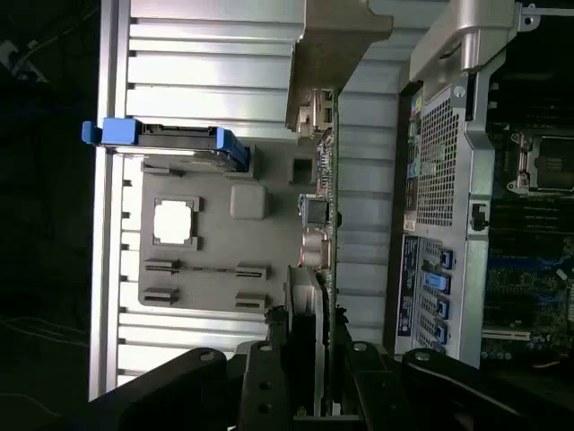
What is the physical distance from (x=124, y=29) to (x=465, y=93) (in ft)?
1.32

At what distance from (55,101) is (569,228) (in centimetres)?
153.5

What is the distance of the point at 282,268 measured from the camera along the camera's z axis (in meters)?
0.43

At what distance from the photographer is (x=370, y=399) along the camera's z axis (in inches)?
3.19

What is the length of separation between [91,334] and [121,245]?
12.1 centimetres

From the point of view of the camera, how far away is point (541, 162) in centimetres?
39.6

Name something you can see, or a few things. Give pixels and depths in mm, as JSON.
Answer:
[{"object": "gpu", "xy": [314, 295], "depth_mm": 127}]

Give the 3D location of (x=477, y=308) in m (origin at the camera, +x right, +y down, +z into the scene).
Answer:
(0.142, 0.066, 0.260)

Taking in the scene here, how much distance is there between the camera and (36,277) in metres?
1.30

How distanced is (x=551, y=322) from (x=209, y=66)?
1.656 ft

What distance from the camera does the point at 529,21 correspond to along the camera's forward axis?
25.5 centimetres

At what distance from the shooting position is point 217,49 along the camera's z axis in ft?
1.40

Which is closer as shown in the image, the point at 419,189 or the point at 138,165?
the point at 419,189

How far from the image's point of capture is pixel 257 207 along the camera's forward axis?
287mm

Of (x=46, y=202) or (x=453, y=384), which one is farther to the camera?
(x=46, y=202)

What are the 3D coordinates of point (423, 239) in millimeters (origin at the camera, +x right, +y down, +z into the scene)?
(143, 20, 365)

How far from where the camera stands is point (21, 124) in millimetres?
1295
